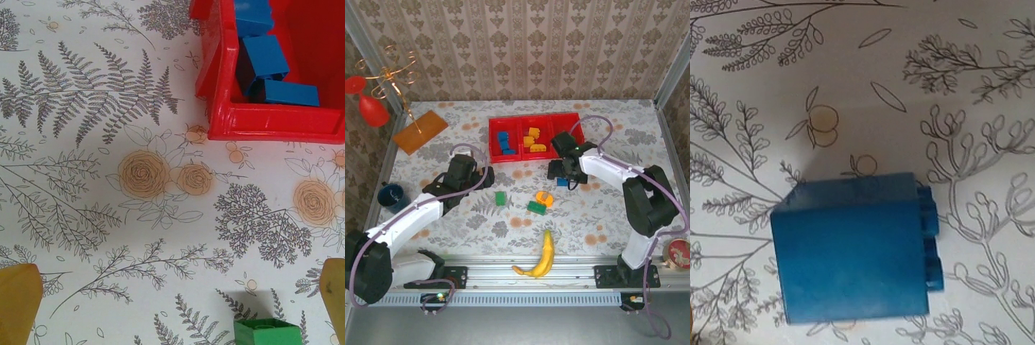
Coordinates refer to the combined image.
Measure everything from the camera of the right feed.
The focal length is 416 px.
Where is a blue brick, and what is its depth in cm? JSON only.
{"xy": [855, 248], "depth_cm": 10.6}
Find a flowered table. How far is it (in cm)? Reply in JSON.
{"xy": [1034, 46], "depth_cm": 12.5}
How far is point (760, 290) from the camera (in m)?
0.14
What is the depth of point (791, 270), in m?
0.11
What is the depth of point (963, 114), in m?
0.13
